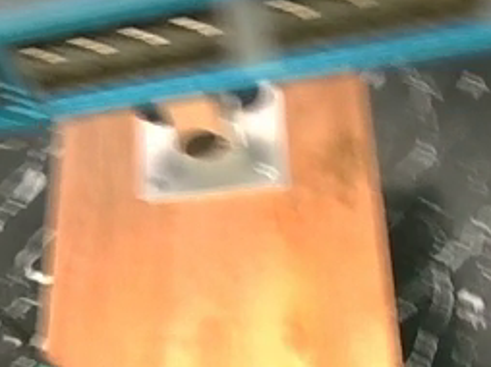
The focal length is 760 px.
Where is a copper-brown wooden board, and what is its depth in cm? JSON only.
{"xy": [186, 298], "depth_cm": 48.9}
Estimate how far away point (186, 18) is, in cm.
19.2
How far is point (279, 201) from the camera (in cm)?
50.3
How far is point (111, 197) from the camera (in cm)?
53.1
